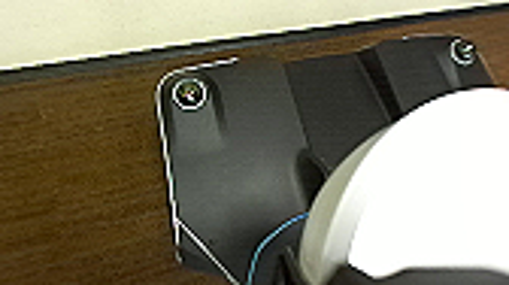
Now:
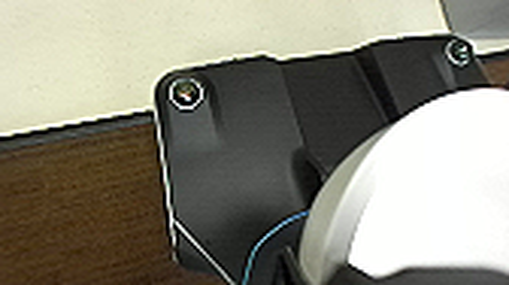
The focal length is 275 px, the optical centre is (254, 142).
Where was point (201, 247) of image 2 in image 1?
[204, 247]
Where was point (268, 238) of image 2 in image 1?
[271, 238]
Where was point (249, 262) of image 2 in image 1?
[253, 263]
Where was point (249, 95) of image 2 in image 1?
[253, 95]
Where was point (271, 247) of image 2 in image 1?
[273, 247]
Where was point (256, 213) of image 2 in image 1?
[259, 213]
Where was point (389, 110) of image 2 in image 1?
[391, 109]
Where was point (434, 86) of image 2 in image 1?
[437, 85]
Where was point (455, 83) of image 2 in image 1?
[459, 82]
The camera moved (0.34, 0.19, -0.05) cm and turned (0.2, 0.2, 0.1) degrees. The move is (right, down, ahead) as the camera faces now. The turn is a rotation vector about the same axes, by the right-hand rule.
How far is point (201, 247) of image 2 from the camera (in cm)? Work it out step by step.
Same point in image 1: (204, 247)
Lens distortion: small
Without the rotation = (204, 247) rotated by (-0.2, -0.2, -0.1) degrees = (203, 248)
Shift in x = 203 - 201 = 2 px, too small to triangulate
Depth ≈ 38.8 cm
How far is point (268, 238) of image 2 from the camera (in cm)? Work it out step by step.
Same point in image 1: (271, 238)
Lens distortion: small
Without the rotation = (271, 238) rotated by (-0.2, -0.2, -0.1) degrees = (270, 239)
Shift in x = 270 - 268 = 2 px, too small to triangulate
Depth ≈ 40.1 cm
